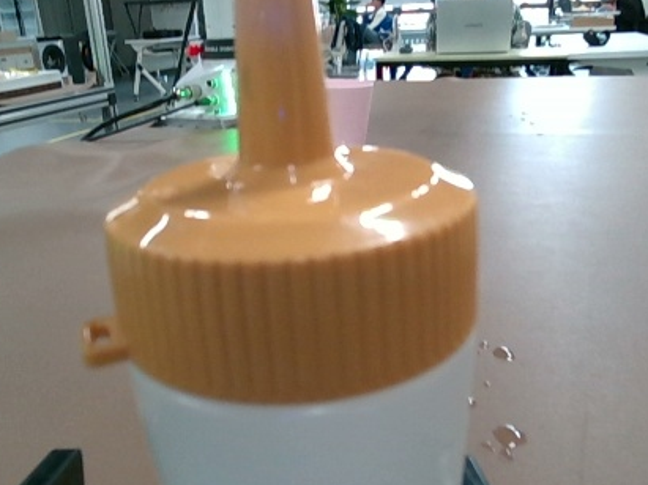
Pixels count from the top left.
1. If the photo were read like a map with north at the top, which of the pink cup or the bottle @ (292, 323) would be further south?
the bottle
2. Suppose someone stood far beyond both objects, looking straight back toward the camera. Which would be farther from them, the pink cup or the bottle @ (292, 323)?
the bottle
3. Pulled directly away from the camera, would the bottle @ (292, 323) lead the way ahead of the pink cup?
no
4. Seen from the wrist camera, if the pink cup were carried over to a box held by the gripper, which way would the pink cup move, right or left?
left
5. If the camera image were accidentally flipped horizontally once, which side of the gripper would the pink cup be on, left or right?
left
